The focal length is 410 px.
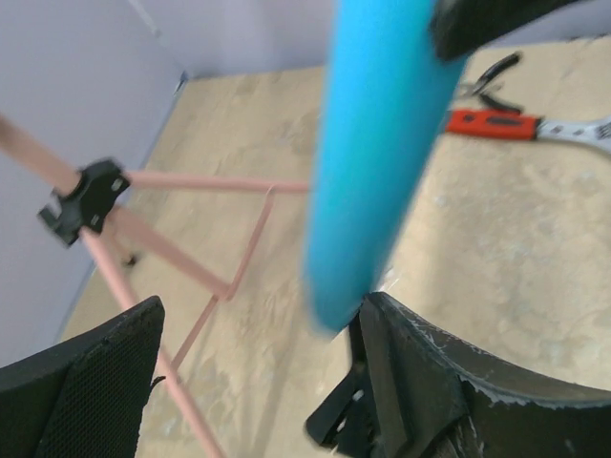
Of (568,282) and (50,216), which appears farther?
(568,282)

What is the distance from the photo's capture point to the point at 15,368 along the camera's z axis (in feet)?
0.272

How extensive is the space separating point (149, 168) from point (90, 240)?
17.14 inches

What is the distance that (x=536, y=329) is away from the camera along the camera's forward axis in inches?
15.27

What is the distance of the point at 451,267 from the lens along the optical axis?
443mm

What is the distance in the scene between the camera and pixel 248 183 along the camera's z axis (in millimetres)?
390

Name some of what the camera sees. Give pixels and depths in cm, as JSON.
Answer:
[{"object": "red-handled wrench", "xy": [547, 125], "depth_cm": 47.2}]

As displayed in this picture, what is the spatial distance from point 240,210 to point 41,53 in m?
0.364

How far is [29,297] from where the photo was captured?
0.569 meters

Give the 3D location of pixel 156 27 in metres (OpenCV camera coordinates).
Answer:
(-0.272, -0.367, 0.734)

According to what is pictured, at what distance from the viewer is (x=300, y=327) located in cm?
46.7

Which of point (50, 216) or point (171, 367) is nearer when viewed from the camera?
point (50, 216)

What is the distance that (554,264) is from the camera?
1.345 feet

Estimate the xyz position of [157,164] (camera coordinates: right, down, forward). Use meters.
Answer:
(-0.257, -0.111, 0.699)

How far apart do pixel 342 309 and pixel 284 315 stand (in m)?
0.350

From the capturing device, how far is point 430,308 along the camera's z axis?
42.9 centimetres

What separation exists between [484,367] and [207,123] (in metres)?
0.687

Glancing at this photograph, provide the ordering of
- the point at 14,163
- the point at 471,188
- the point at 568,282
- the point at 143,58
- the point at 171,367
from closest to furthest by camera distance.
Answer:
1. the point at 171,367
2. the point at 568,282
3. the point at 471,188
4. the point at 14,163
5. the point at 143,58
